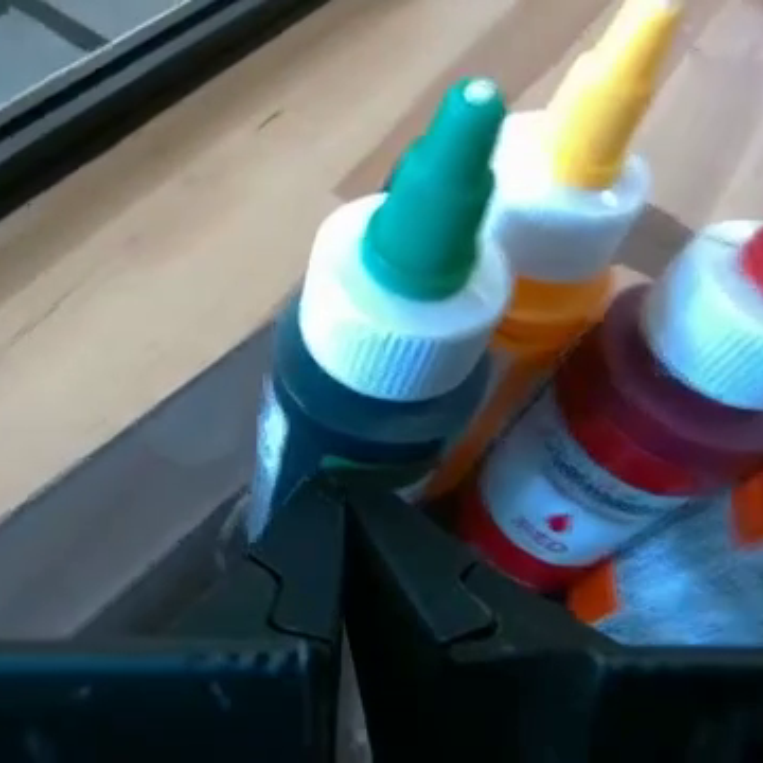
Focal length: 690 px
Q1. Rotate the picture 270 degrees clockwise. Does the green cap near 418,234 end up below or above the green-capped bottle near 293,458?
A1. Above

Q2. After a horizontal flip of the picture, which one should I tell a viewer is the rightmost, the green-capped bottle near 293,458 or the green cap near 418,234?
A2. The green-capped bottle

